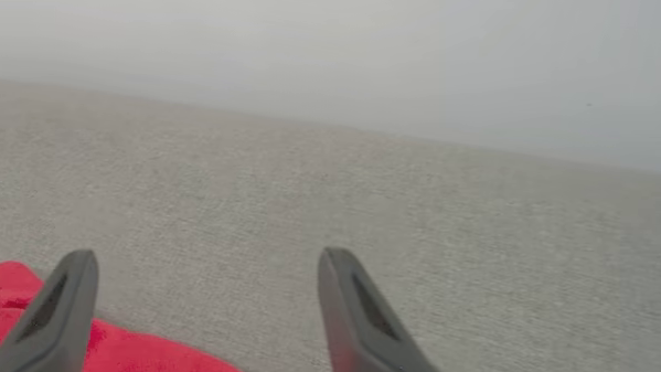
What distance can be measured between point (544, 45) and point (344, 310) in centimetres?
50.0

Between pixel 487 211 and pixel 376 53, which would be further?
pixel 376 53

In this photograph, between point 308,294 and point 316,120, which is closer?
point 308,294

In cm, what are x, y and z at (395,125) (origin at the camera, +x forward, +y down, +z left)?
(62.2, -6.6, -6.7)

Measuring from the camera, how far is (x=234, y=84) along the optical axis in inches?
24.76

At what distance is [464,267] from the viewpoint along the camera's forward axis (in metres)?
0.350

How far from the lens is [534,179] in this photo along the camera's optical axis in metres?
0.419

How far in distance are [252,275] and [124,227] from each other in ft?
0.326

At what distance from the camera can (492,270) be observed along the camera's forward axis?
0.349 m

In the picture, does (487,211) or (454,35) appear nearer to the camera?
(487,211)

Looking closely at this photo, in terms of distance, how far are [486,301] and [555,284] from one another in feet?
0.141

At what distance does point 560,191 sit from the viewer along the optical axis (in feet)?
1.348

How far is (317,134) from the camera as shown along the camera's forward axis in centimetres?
45.4

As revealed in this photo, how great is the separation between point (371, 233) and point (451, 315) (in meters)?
0.071

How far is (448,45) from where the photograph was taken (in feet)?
1.813

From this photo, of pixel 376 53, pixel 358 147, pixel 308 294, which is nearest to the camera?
pixel 308 294

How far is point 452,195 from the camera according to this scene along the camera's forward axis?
1.313ft

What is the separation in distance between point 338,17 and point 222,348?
367 millimetres

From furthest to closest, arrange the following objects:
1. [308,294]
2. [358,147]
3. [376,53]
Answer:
[376,53]
[358,147]
[308,294]

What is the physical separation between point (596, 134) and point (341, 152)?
0.285 meters

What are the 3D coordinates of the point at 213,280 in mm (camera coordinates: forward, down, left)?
(330, 59, 71)

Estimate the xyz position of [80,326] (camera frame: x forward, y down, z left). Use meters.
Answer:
(0.086, 0.024, 0.042)

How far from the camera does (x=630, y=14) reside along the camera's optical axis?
505mm
